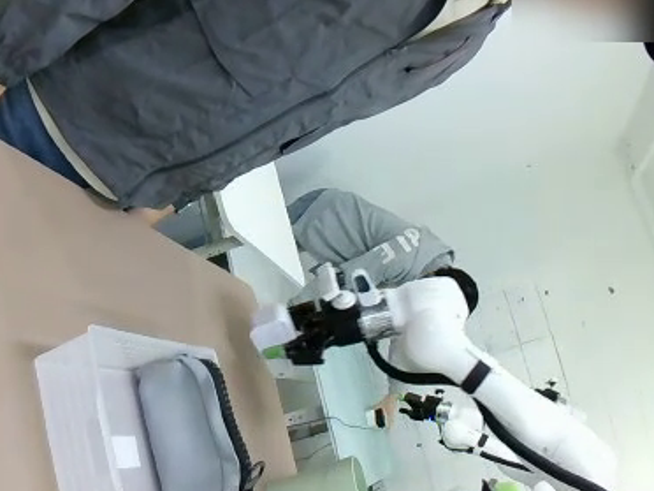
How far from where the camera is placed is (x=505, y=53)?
2760 mm

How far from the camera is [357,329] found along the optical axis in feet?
3.512

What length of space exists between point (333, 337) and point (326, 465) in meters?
0.215

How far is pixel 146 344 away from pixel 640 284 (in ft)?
11.521

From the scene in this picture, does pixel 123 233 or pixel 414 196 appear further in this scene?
pixel 414 196

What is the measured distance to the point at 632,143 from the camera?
352.3 cm

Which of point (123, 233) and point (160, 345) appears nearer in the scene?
point (160, 345)

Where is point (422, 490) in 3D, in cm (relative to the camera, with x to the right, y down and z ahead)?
(55.1, 132.9, 331.4)

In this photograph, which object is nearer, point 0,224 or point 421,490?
point 0,224

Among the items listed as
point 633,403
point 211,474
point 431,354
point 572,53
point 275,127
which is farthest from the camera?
point 633,403

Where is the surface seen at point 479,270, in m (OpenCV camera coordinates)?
(0.915, 0.136, 3.763)

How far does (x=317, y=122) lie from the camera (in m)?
0.818

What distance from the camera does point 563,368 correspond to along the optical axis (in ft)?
11.379

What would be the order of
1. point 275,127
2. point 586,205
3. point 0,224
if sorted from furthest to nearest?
point 586,205 > point 275,127 > point 0,224

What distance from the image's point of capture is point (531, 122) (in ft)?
10.931

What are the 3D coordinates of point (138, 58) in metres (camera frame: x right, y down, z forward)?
(-0.205, -0.212, 0.671)

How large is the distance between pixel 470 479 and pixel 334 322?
8.640 feet

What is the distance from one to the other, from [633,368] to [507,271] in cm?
95.1

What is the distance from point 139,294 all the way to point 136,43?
0.334m

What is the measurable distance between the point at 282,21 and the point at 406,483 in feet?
10.241

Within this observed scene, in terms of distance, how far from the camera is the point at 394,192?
152.34 inches

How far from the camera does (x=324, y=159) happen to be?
3.429 m

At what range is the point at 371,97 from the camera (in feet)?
2.713
